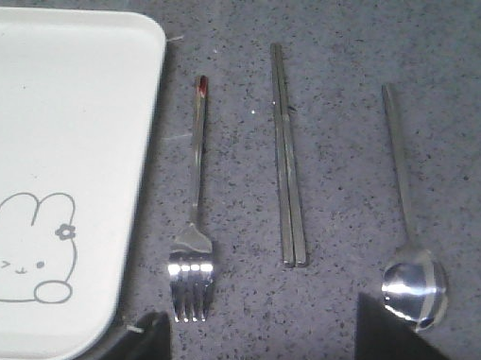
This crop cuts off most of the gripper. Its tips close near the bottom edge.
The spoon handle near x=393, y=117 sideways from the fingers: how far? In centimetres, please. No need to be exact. From here, 9 centimetres right.
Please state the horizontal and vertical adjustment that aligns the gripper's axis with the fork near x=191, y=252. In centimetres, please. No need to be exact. You'd move 4 centimetres left and 4 centimetres down.
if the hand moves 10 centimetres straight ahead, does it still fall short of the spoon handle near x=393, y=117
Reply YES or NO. YES
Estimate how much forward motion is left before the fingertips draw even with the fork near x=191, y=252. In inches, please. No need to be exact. 6 inches more.
